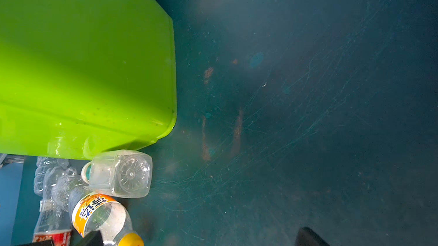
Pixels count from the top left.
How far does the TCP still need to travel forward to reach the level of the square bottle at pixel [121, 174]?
About 14.2 cm along the axis.
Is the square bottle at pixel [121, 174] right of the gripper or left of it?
From what I can see, left.
